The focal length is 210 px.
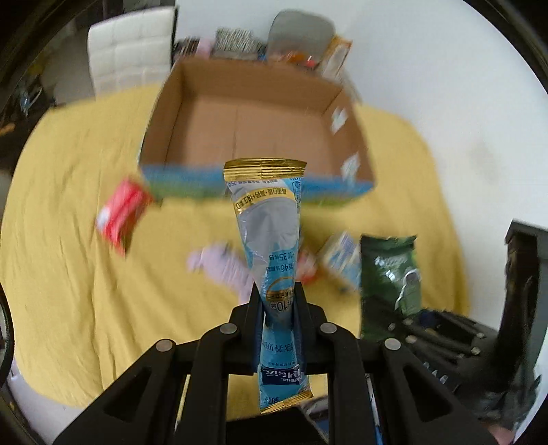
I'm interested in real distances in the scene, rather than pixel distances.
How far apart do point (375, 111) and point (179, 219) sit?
0.653 m

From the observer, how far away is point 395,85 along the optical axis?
0.629 m

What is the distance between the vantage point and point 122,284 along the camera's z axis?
261 millimetres

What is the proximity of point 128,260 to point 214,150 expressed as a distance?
246mm

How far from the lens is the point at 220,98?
371 mm

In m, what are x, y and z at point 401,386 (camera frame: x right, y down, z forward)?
(0.039, 0.049, 0.044)

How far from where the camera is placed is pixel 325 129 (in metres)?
0.455

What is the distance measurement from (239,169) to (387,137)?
595 mm

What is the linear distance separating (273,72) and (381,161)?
34.2 cm

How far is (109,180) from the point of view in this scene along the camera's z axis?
0.284m

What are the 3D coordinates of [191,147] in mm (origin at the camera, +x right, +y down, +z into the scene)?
(-157, -158, 344)

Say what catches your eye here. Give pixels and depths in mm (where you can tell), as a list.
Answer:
- yellow cloth (69, 240)
- white chair (130, 58)
- lilac cloth (219, 267): 317 mm
- red packet (120, 212): 281 mm

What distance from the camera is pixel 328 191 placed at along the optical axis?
1.039ft

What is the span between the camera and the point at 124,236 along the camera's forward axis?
27.9 cm

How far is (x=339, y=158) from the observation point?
0.429m

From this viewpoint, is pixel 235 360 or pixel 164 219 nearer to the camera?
pixel 235 360

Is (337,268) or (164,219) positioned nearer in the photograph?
(164,219)
